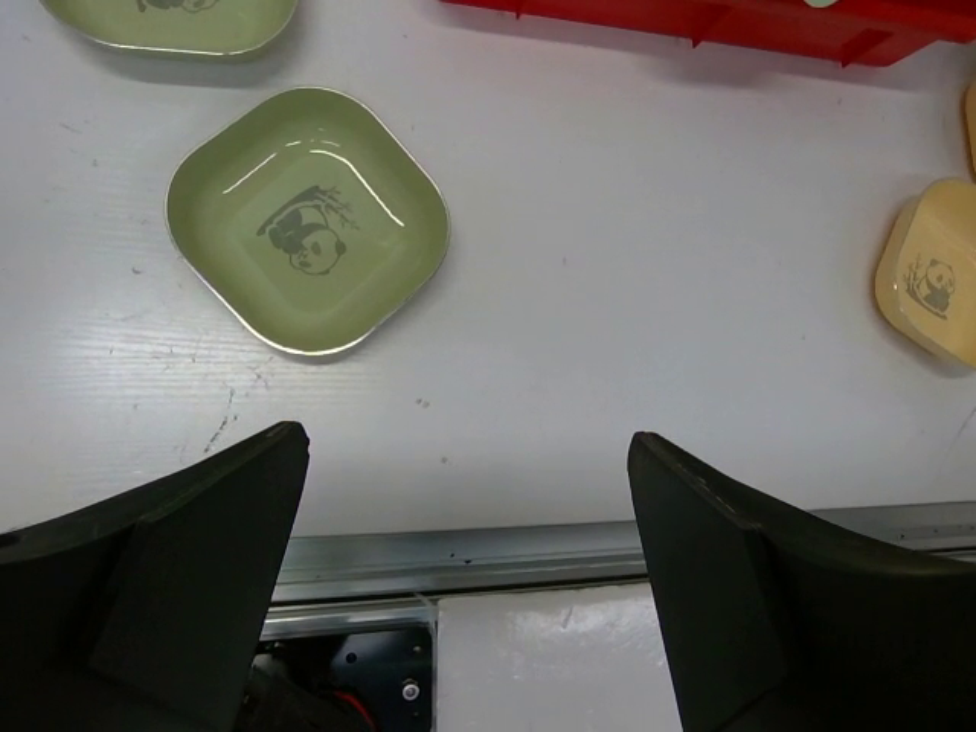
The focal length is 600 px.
Along the tool axis, the green dish @ [307, 217] sits beyond the tool tip by 23 cm.
The left-right offset of the green dish @ [307, 217] with respect to the end effector is 11 cm left.
